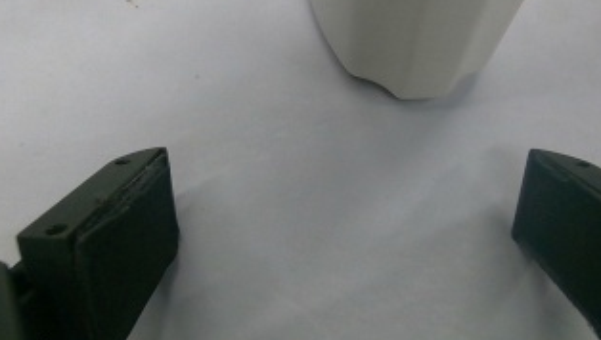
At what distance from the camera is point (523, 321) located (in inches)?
3.65

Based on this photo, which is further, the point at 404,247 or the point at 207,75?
the point at 207,75

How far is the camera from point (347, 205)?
4.16 inches

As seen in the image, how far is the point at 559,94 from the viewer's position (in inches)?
4.57

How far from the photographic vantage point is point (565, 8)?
130mm

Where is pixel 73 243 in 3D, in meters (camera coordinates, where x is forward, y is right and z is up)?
(0.062, -0.033, -0.011)

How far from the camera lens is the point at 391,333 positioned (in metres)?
0.093

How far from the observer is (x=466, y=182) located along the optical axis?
10.7cm

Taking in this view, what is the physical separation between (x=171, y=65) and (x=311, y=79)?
42 mm

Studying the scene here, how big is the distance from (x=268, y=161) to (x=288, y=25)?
47 millimetres

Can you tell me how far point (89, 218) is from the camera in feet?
0.218

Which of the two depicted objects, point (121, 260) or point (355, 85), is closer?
point (121, 260)

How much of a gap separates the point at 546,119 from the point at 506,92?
0.043 ft

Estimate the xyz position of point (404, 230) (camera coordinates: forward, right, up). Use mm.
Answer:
(102, 26, -15)

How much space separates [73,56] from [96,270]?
0.086 meters

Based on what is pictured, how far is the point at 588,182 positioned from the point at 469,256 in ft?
0.120

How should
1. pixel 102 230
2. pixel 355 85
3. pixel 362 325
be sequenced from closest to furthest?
pixel 102 230 → pixel 362 325 → pixel 355 85

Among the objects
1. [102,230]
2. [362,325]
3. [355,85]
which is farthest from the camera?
[355,85]

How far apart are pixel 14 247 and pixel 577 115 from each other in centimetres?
15.3

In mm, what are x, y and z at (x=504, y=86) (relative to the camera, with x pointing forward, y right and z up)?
(118, 59, 24)

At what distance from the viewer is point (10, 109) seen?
4.68 inches

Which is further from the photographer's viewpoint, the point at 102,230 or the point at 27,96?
the point at 27,96

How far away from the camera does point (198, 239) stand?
0.338ft
